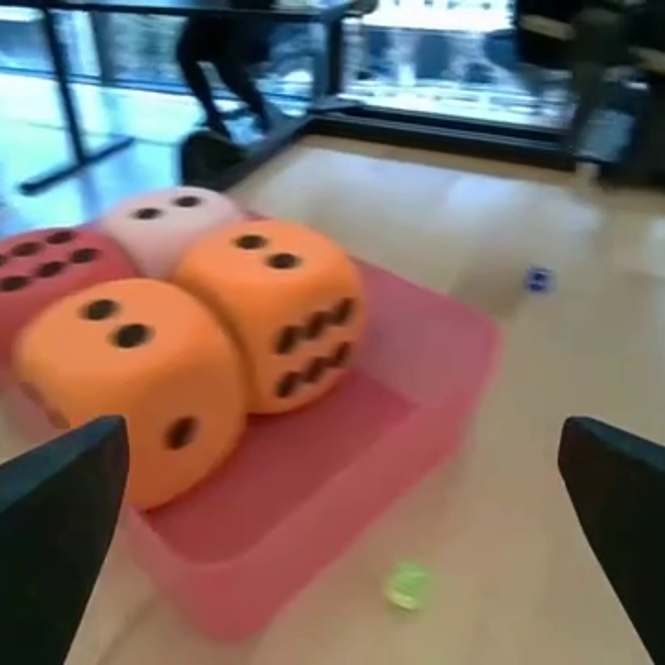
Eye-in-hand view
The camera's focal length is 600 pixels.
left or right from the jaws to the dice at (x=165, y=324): left
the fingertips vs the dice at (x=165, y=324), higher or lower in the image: lower
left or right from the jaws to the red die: left
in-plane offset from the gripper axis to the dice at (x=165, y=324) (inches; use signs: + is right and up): (-2, -1)
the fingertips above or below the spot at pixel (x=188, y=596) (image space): above
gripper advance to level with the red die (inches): 8
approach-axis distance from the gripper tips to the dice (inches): 6
